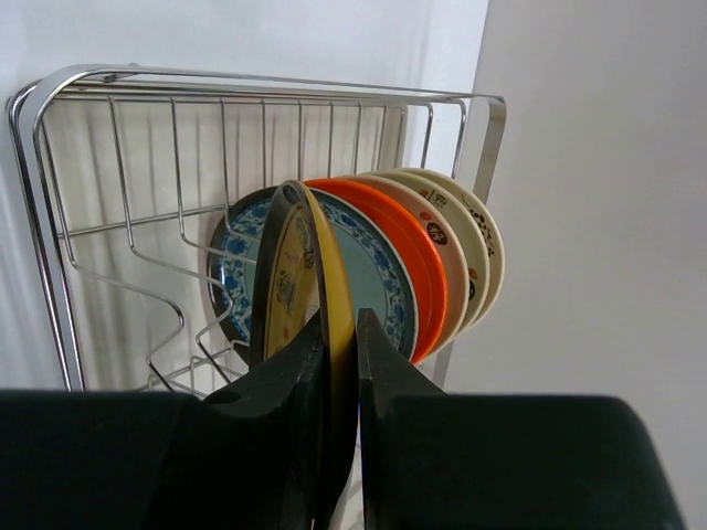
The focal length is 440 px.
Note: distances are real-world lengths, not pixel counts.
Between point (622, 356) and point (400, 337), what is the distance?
0.41 m

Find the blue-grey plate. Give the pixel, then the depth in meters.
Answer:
[381,293], 0.259 meters

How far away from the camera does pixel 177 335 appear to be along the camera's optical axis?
1.021 ft

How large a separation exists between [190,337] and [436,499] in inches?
12.63

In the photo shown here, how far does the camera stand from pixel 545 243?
55.4cm

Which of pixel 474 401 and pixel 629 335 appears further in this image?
pixel 629 335

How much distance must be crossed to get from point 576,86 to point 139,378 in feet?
1.70

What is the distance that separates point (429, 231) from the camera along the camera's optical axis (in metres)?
0.30

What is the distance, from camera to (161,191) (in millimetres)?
270

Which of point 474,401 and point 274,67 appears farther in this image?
point 274,67

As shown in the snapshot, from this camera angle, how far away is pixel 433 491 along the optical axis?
0.03 meters

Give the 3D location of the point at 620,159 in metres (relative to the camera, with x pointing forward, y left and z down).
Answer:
(0.475, -0.285, -0.113)

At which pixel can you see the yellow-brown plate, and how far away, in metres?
[298, 287], 0.175 metres

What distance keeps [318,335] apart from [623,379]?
55.4cm

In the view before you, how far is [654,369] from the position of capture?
510 mm

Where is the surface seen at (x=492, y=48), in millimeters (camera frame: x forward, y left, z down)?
(529, -159, -263)

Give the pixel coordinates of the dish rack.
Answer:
[221,80]

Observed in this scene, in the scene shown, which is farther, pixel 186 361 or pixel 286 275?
pixel 186 361

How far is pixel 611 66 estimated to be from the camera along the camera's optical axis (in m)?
0.46

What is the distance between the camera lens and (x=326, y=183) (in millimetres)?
274
